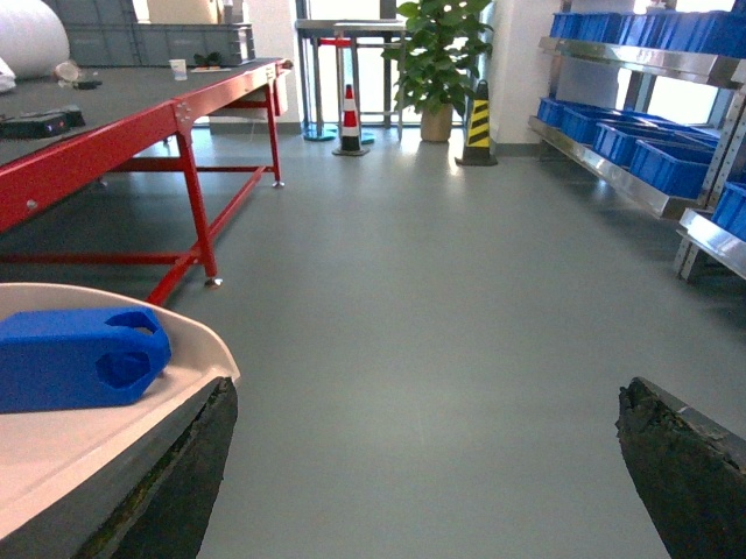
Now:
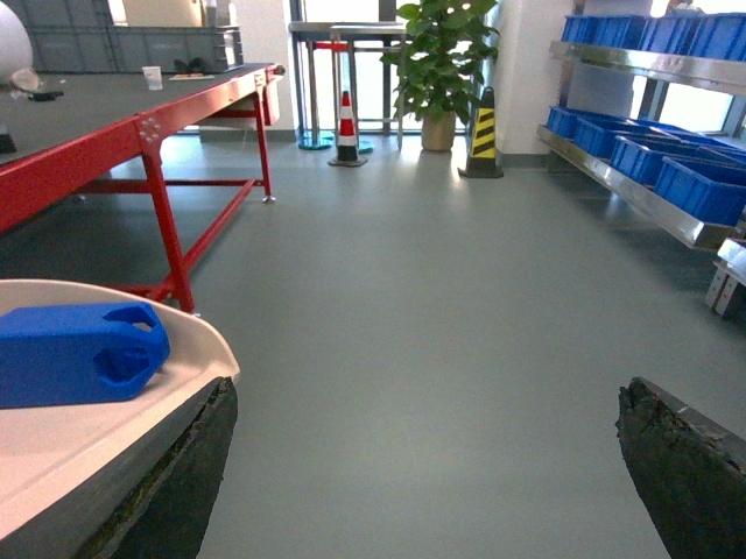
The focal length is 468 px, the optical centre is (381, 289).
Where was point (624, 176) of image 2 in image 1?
[604, 159]
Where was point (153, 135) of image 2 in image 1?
[186, 117]
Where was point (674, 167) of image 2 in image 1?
[645, 148]
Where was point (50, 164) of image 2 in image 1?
[113, 135]
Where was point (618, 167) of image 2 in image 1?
[599, 151]
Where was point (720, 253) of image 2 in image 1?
[682, 221]
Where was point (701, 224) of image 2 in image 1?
[667, 197]
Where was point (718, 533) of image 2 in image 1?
on the gripper
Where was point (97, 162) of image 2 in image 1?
[143, 138]
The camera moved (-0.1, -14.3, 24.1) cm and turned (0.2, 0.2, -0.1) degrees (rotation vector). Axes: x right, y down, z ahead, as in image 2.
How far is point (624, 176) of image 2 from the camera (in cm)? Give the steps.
Same point in image 1: (604, 159)
Lens distortion: small
With the camera's turn undone = (604, 159) rotated by (-0.2, -0.2, 0.1) degrees = (602, 161)
Shift in x = 602 - 624 = -22 px
Pixels from centre = 602 - 381 = 221 px
Depth = (focal length * move right - pixels from centre * move ahead) / shift = (468 * (-0.1) - 221 * 24.1) / (-22) = (-46.8 - 5326.1) / (-22) = -5372.9 / (-22) = 244.2 cm
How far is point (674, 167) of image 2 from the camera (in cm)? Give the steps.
Same point in image 1: (645, 148)
Lens distortion: small
With the camera's turn undone = (645, 148) rotated by (-0.2, -0.2, 0.1) degrees = (643, 151)
Shift in x = 643 - 674 = -31 px
Pixels from centre = 643 - 381 = 262 px
Depth = (focal length * move right - pixels from centre * move ahead) / shift = (468 * (-0.1) - 262 * 24.1) / (-31) = (-46.8 - 6314.2) / (-31) = -6361 / (-31) = 205.2 cm
